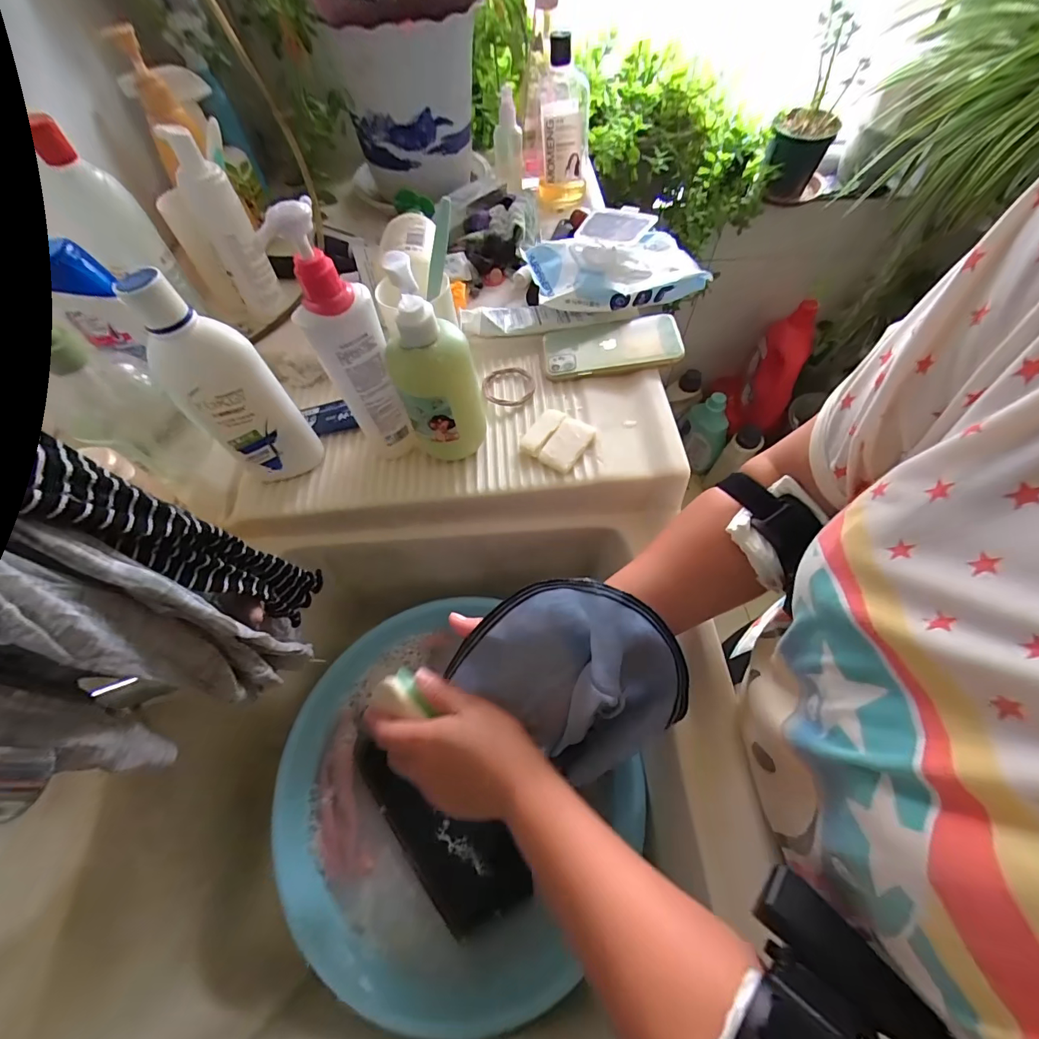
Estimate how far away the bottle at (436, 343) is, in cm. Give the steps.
Endpoints: (400, 252), (456, 461)
Real span ~ 18.1 cm
Span in the image = sqrt((456 - 400)**2 + (461 - 252)**2) = 216 px
Focal length ~ 440 px
Distance = focal length * real span / span in the image = 440 * 18.1 / 216 = 36.9 cm
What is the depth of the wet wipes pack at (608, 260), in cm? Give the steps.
Endpoints: (538, 294), (712, 276)
Real span ~ 20.7 cm
Span in the image = sqrt((712 - 538)**2 + (294 - 276)**2) = 175 px
Distance = focal length * real span / span in the image = 440 * 20.7 / 175 = 52.0 cm
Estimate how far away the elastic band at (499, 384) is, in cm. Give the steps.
Endpoints: (482, 387), (535, 387)
Real span ~ 5.9 cm
Span in the image = 535 - 482 = 53 px
Distance = focal length * real span / span in the image = 440 * 5.9 / 53 = 49.0 cm
